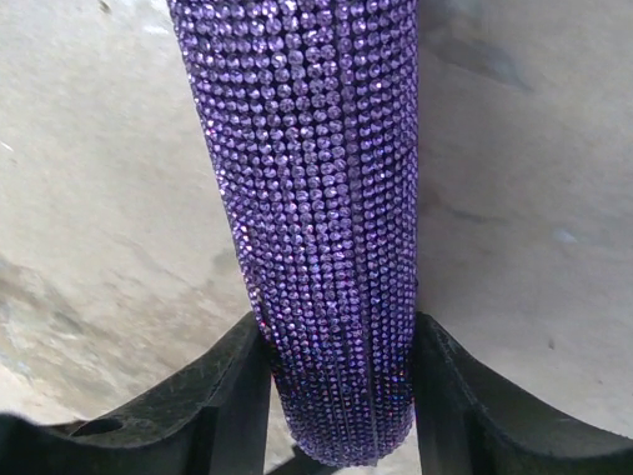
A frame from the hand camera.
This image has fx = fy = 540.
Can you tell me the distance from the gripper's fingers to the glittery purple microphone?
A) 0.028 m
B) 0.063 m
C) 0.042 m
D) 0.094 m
D)

